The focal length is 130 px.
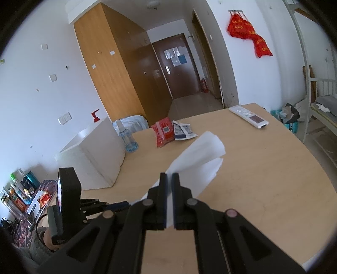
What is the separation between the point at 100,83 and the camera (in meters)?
1.53

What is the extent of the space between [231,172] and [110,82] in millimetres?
1836

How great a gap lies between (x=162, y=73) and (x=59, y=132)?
3242 millimetres

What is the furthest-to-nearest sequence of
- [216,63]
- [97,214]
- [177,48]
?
[177,48] → [216,63] → [97,214]

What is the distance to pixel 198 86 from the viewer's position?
3.67 meters

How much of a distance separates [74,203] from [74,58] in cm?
199.9

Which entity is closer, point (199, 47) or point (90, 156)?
point (90, 156)

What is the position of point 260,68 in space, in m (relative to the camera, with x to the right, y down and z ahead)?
(1.126, -0.917, 1.075)

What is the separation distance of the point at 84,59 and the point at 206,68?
8.650 ft

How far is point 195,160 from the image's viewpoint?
130 millimetres

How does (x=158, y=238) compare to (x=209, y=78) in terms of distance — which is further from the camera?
(x=209, y=78)

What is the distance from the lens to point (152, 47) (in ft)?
10.00

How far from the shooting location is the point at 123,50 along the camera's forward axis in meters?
1.38

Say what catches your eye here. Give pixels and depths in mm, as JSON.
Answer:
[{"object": "white paper towel", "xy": [200, 156], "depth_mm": 132}, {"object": "white remote", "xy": [248, 119], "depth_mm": 353}]

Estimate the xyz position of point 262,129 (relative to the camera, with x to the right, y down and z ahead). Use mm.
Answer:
(281, -43, 315)

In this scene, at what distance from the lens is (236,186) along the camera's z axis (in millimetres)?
217

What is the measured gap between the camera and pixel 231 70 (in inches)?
48.96

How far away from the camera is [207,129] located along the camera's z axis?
0.42 metres
